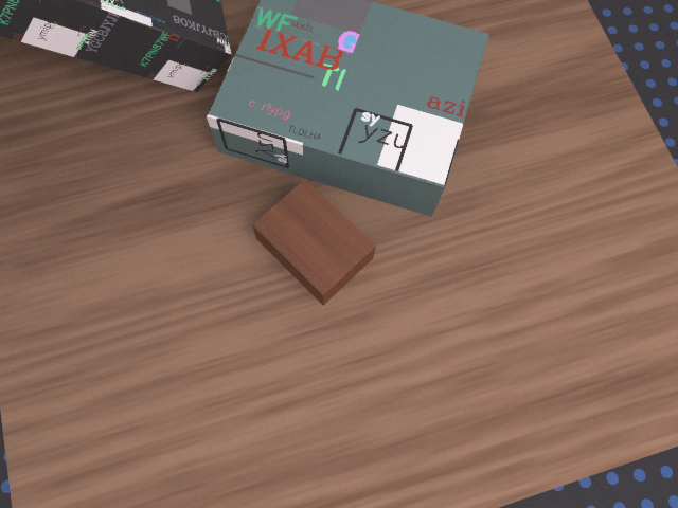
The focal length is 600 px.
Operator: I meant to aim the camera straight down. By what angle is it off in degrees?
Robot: Approx. 19 degrees
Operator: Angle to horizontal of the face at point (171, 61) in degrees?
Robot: Approx. 90 degrees
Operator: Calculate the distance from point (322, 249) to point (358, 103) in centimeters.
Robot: Approx. 6.9 cm
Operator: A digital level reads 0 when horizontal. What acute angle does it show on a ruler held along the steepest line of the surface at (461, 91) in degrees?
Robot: Approx. 0 degrees
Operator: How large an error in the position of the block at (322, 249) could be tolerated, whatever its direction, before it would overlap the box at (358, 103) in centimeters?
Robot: Approx. 0.8 cm
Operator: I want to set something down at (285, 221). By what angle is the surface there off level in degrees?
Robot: Approx. 0 degrees
